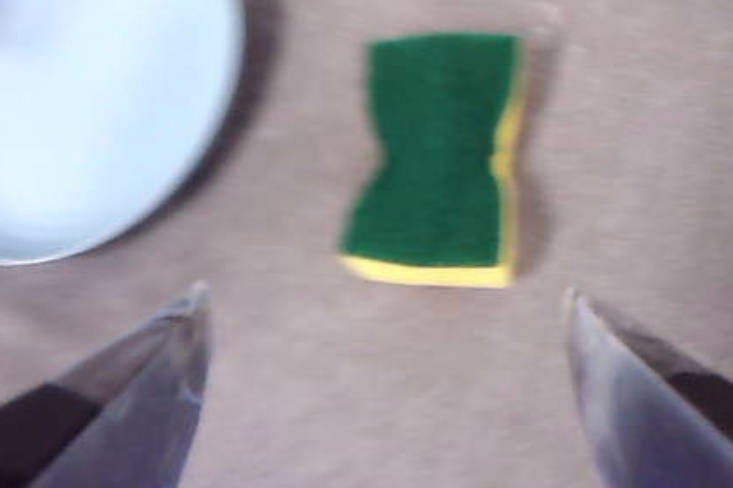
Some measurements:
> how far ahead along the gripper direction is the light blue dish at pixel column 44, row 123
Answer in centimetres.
27.7 centimetres
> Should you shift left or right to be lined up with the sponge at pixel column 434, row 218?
right
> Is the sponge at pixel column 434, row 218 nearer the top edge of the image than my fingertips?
yes
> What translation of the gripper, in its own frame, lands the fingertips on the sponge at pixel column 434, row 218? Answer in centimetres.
right by 1.7 centimetres; down by 5.7 centimetres; forward by 15.7 centimetres
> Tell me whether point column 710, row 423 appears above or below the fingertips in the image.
below
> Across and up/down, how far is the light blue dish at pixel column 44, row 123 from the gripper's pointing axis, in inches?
left by 7.2 inches; down by 2.3 inches
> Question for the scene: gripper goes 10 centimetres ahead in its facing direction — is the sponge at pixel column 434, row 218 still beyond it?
yes
